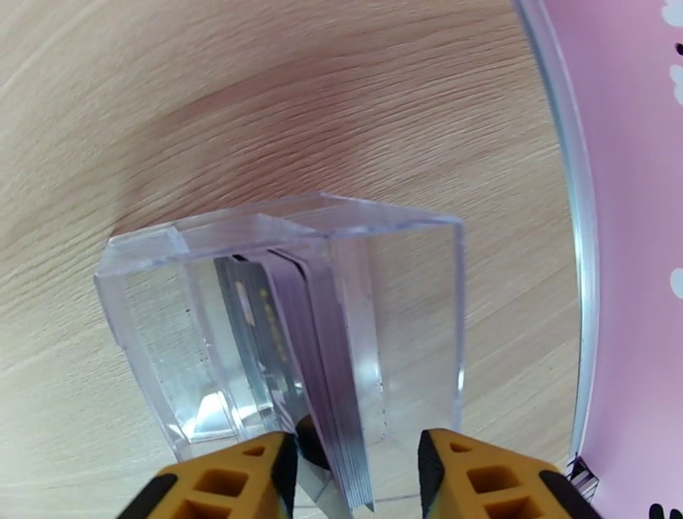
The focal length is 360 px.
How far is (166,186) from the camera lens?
12.0 cm

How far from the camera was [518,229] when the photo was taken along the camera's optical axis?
6.30 inches

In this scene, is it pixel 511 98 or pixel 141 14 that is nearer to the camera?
pixel 141 14

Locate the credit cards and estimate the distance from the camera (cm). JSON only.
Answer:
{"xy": [290, 341], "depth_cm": 7.7}

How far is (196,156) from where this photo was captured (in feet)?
0.394

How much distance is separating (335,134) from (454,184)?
55 millimetres

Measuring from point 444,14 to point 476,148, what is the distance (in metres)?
0.064

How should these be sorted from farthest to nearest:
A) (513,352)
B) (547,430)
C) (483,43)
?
(547,430)
(513,352)
(483,43)

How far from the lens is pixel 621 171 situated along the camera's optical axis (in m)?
0.184

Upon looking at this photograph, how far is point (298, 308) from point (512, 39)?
157 millimetres

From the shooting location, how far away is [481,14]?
124 millimetres

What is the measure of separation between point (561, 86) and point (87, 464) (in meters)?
0.397

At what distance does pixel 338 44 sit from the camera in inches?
4.67

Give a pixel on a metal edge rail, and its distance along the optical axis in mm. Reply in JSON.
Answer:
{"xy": [586, 213], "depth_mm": 229}

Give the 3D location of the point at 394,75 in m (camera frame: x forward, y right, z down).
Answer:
(0.127, 0.016, -0.077)

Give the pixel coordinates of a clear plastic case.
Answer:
(410, 282)

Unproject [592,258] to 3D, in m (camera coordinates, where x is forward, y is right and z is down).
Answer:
(0.242, 0.193, -0.009)

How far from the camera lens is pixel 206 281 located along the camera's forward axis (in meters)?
0.130

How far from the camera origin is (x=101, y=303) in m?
0.125

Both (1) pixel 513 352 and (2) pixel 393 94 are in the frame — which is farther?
(1) pixel 513 352
